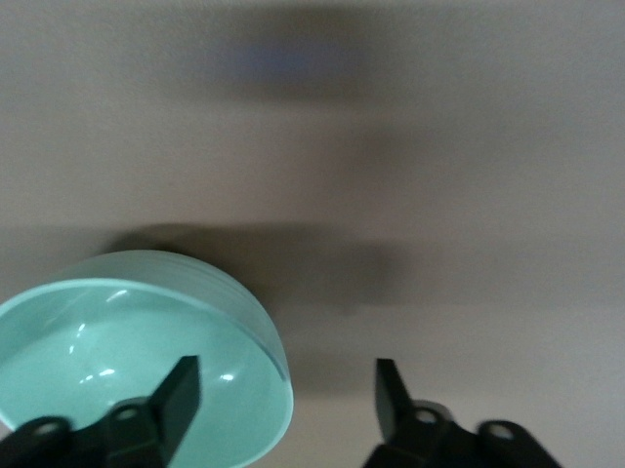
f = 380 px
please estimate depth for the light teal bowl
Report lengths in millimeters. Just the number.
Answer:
206
